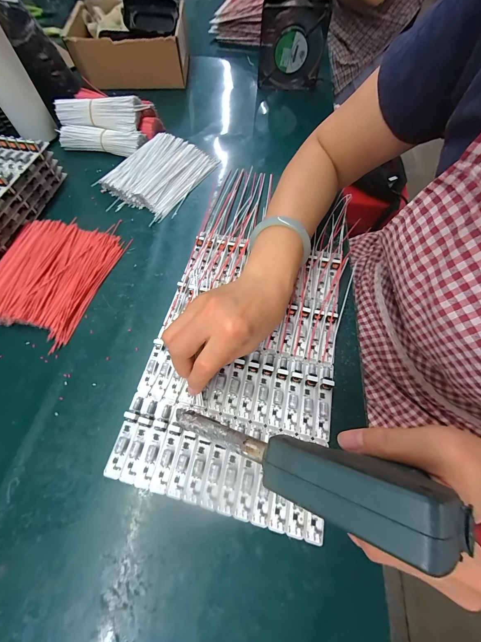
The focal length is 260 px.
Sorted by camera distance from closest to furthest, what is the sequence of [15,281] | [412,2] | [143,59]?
[15,281]
[143,59]
[412,2]

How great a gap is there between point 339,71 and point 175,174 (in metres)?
0.884

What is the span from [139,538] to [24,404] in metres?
0.170

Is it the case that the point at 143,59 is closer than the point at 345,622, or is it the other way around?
the point at 345,622

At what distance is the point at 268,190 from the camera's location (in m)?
0.394

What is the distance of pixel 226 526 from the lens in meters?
0.228

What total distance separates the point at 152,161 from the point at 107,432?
0.386 m

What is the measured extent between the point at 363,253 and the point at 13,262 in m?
0.517

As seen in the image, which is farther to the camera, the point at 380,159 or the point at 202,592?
the point at 380,159

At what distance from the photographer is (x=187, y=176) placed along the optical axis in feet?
1.300

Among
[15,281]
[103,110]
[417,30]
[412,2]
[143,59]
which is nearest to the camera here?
[417,30]

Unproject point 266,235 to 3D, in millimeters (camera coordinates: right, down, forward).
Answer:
(28, -95, 275)

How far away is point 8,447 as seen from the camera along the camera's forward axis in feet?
0.794

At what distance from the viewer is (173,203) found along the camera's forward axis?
0.377 m

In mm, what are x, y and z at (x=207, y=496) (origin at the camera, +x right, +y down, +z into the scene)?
(-30, 150, 235)

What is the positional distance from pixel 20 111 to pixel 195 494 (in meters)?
0.651

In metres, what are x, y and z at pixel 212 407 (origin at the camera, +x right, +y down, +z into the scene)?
(-0.029, 0.084, 0.263)

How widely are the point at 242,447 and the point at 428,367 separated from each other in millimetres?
257

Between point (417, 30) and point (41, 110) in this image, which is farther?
point (41, 110)

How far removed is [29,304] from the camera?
0.927 ft

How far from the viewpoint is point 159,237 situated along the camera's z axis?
1.153ft

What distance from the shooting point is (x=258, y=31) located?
0.553 m

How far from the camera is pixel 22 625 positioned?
20.0cm
